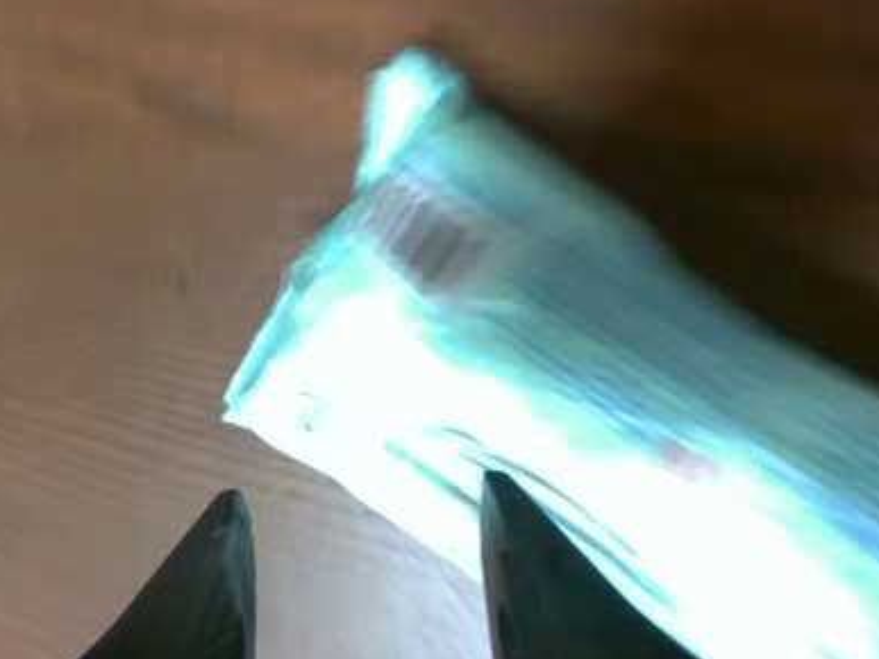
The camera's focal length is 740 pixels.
how far left or right do the fingers have to go to be in line with the pale green packet
Report lengths in inches. No need to be exact.
Answer:
1 inch right
would 3 inches of forward travel leave the gripper short of the pale green packet
Answer:
no
